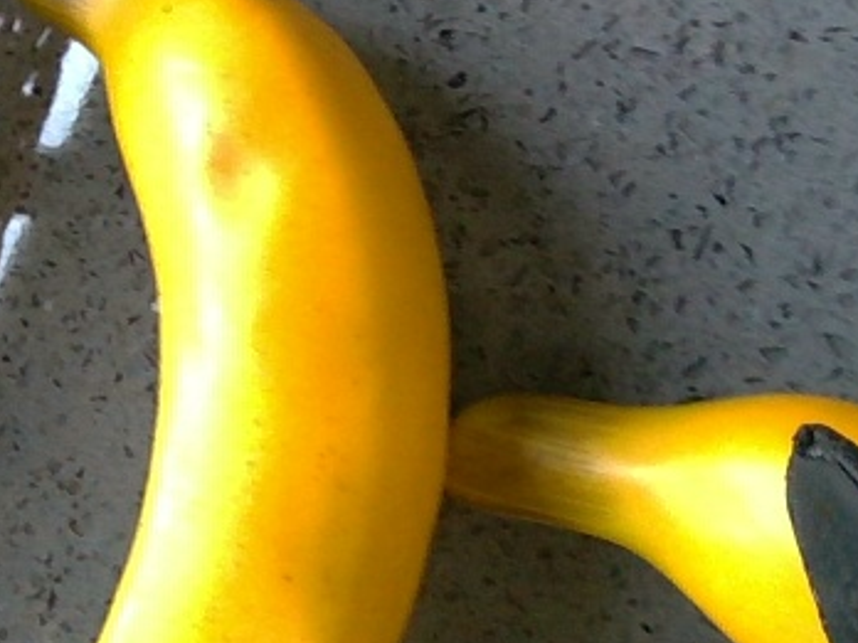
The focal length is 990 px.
Prompt: Give the up/down error between the gripper's forward axis and the yellow banana seen at <681, 484>, measured in the wrist camera view.
Response: Move 16 millimeters down.

Prompt: What lateral offset separates the yellow banana seen at <681, 484> from the gripper's fingertips?
Response: I'd say 38 millimeters right.

